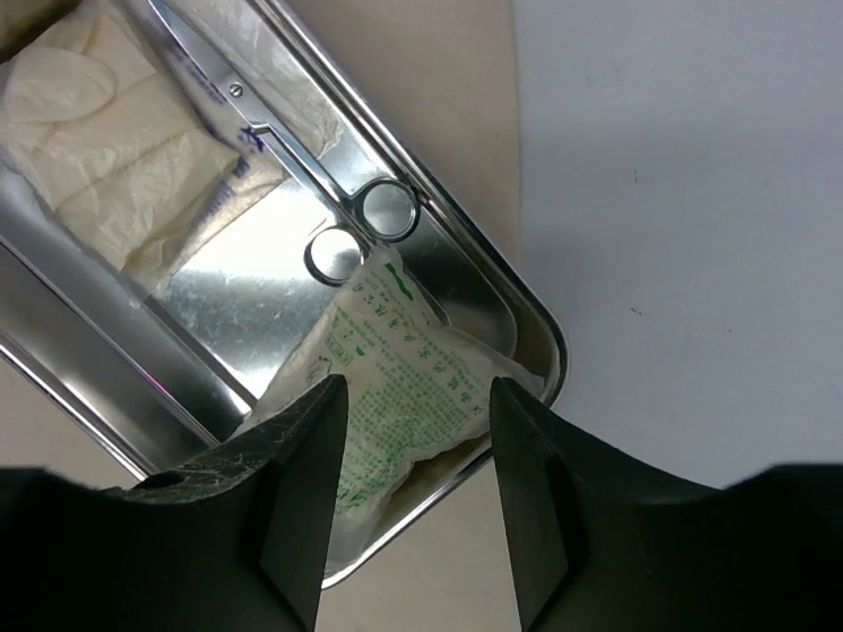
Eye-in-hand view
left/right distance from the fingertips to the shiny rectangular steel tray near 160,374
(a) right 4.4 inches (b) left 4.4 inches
(b)
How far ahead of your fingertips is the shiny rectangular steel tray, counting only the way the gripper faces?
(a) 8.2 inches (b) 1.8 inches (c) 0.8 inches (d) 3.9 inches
(b)
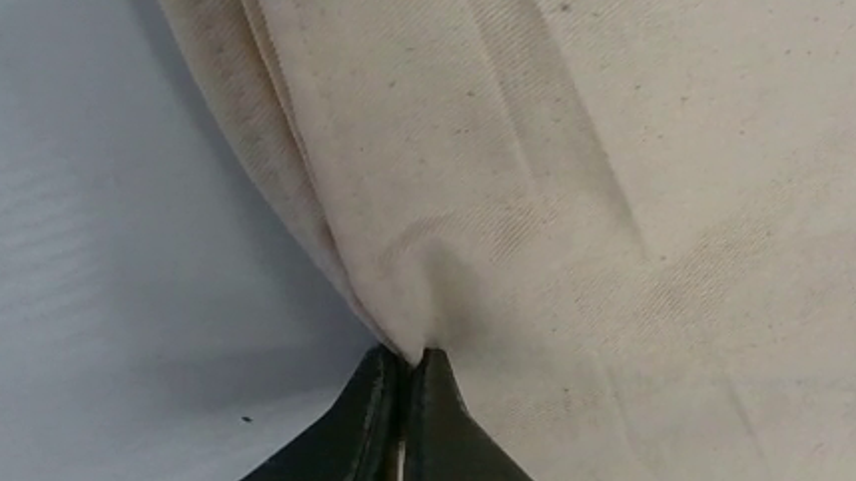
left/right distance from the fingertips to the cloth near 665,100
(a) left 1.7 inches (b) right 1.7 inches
(b)
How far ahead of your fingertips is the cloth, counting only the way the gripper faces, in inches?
1.2 inches
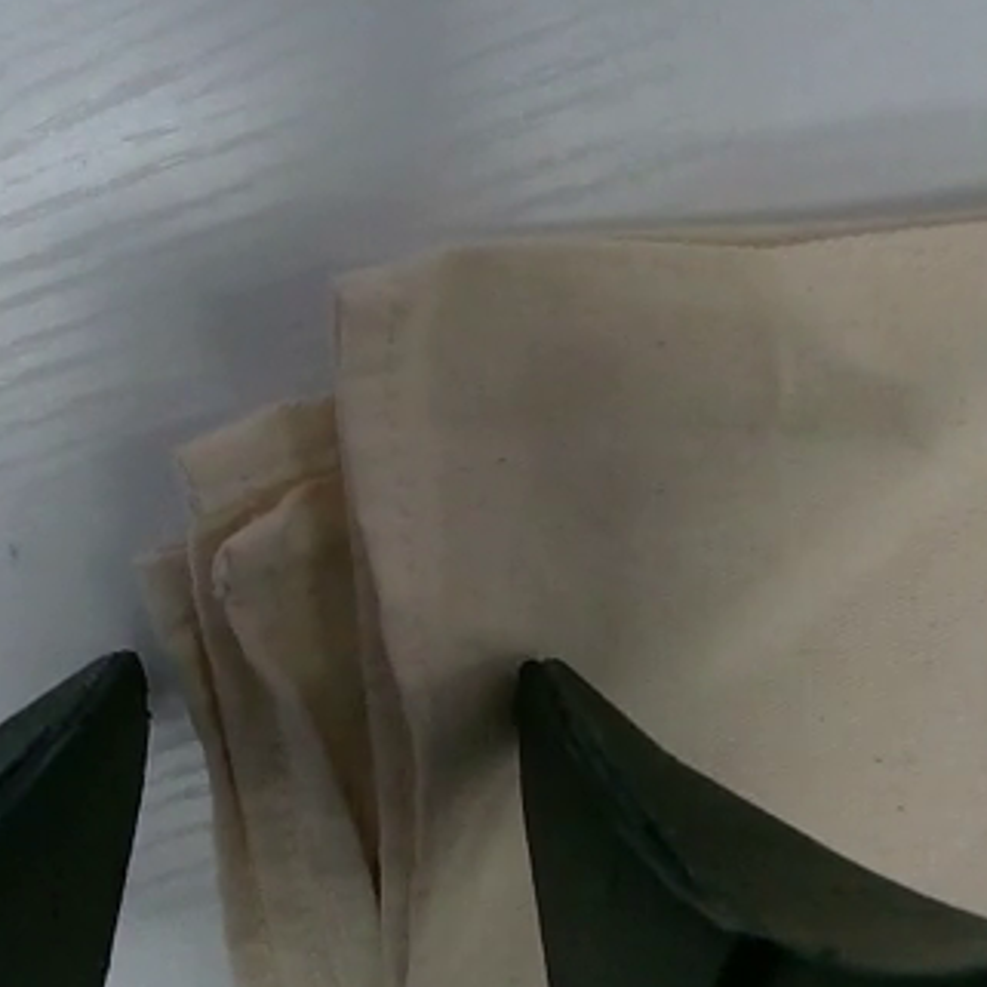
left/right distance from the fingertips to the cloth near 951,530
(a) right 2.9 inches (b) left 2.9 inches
(a)
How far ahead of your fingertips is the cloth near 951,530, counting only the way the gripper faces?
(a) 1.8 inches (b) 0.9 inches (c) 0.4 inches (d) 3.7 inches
(c)
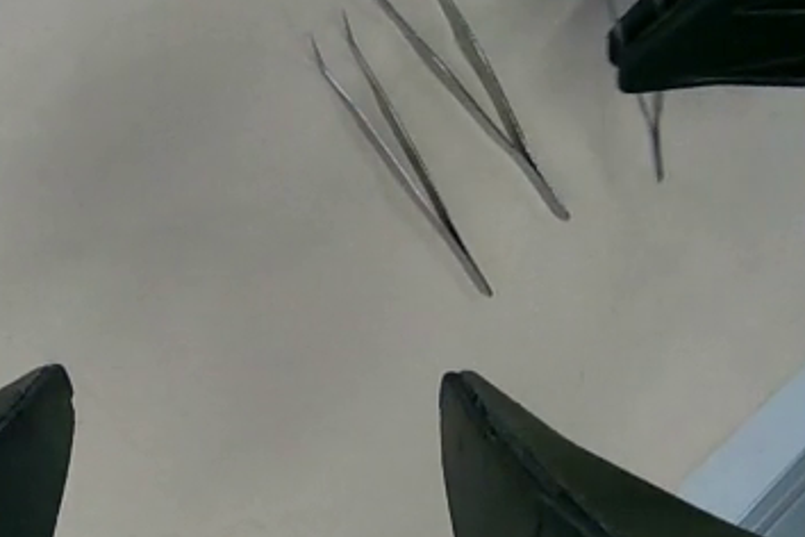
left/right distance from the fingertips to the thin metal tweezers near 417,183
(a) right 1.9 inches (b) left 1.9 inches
(a)
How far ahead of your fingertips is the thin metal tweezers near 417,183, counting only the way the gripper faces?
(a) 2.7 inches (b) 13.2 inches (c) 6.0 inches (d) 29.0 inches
(c)
